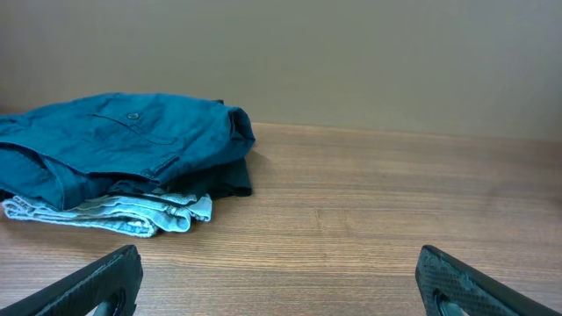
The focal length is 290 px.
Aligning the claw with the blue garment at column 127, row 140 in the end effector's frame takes 17.5 cm left and 5.1 cm down.
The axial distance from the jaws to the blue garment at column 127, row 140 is 22.7 cm.
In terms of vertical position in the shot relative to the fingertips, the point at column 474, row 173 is further up.
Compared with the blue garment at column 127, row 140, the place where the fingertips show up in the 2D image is lower.
